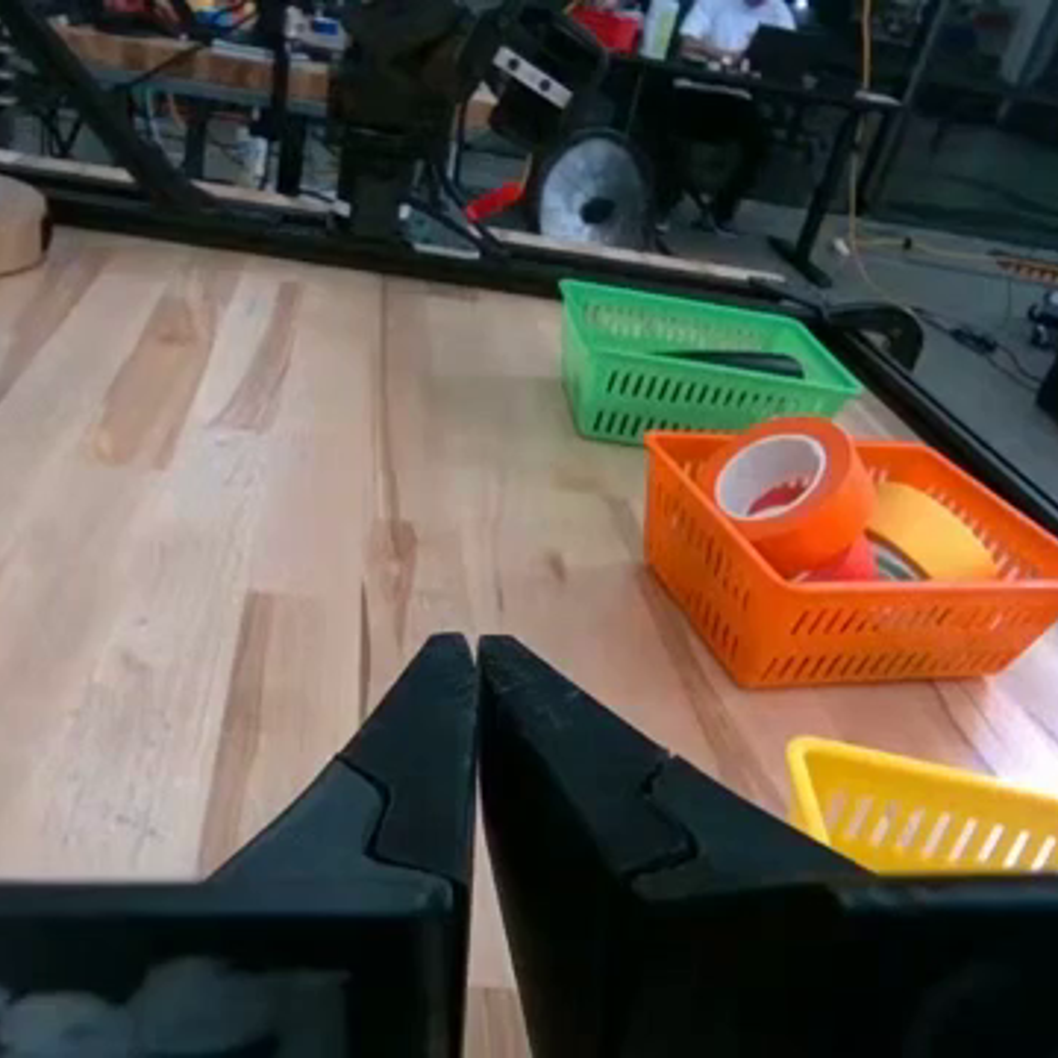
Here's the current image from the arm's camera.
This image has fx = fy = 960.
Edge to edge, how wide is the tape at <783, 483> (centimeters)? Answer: Approximately 5.1cm
